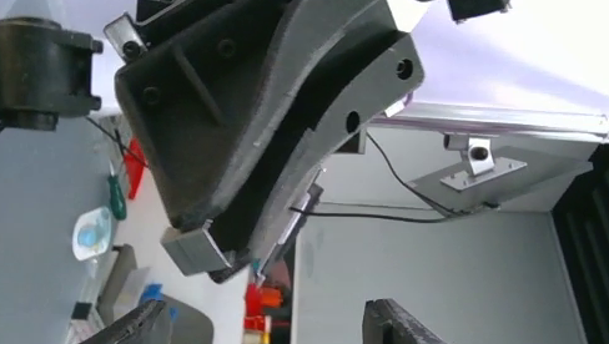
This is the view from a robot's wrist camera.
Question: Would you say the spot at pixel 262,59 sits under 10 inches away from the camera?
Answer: Yes.

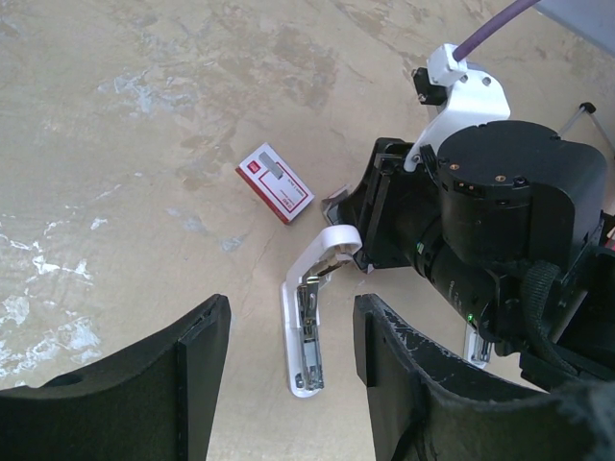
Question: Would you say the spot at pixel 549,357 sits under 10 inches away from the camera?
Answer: Yes.

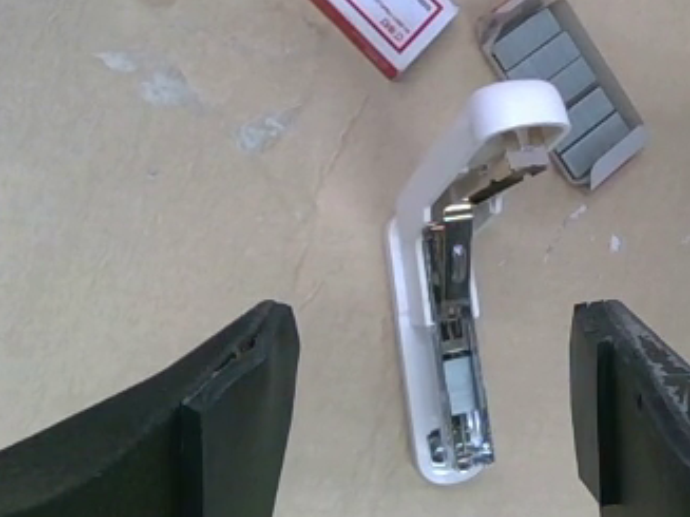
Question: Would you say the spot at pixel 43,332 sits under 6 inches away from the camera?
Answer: No.

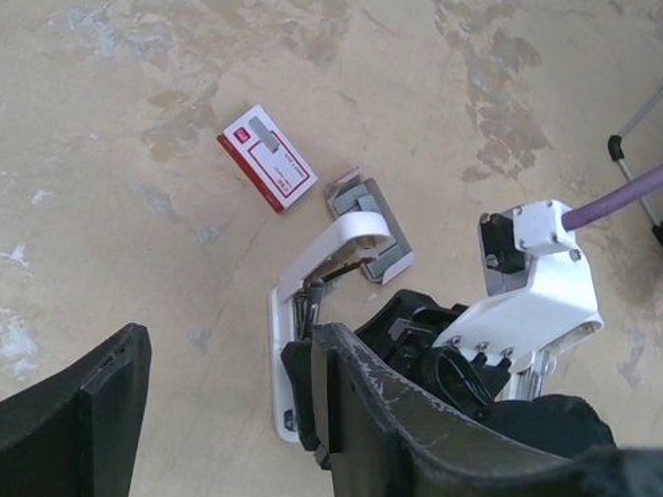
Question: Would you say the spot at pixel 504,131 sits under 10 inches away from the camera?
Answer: No.

